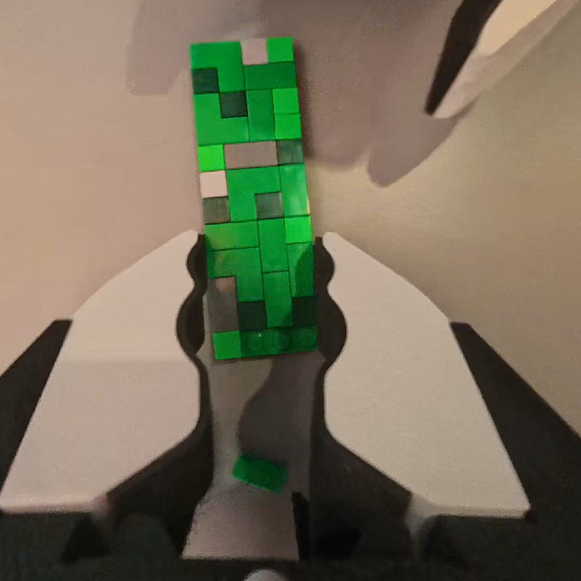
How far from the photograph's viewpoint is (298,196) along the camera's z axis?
14.1cm

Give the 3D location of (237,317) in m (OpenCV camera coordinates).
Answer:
(-0.016, 0.007, 0.138)

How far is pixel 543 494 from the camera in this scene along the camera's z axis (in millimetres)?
68

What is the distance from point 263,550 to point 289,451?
0.032 meters

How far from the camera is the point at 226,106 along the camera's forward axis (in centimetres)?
14.0

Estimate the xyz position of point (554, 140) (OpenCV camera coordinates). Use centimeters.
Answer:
(8.4, -4.8, 15.5)

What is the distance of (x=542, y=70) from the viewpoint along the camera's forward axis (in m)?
0.155

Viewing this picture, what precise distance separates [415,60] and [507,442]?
0.410ft

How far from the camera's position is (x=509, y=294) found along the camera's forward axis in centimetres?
15.5

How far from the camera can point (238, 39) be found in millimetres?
149

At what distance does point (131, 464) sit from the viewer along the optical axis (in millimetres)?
67

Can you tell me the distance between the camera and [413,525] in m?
0.066

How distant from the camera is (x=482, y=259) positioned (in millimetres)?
154

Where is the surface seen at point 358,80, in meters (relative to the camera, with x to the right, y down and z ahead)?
(0.022, -0.068, 0.152)
